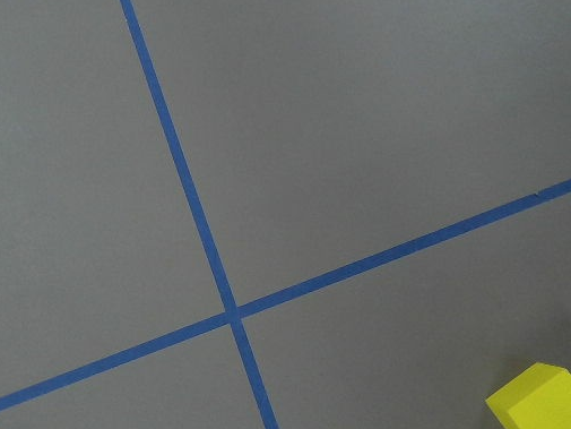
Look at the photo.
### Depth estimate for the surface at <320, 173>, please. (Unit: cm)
46 cm

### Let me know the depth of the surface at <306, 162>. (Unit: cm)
46 cm

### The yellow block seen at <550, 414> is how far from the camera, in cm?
36 cm

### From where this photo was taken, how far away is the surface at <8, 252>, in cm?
46 cm

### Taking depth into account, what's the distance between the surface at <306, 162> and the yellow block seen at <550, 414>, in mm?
258 mm

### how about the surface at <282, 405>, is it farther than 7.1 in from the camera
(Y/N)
Y

